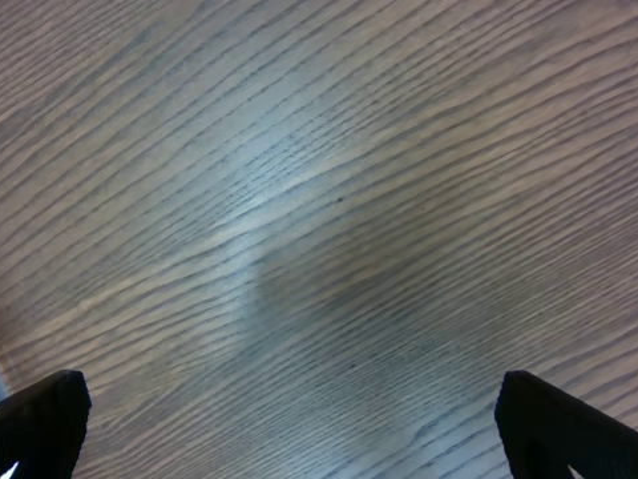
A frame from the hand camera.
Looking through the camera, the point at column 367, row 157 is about 25 centimeters away.
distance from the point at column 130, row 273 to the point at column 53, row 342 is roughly 7 centimeters
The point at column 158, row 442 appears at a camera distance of 26 centimeters.
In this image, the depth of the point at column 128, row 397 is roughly 26 centimeters.
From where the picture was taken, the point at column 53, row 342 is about 26 centimeters away.
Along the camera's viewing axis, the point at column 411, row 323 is 26 centimeters out.
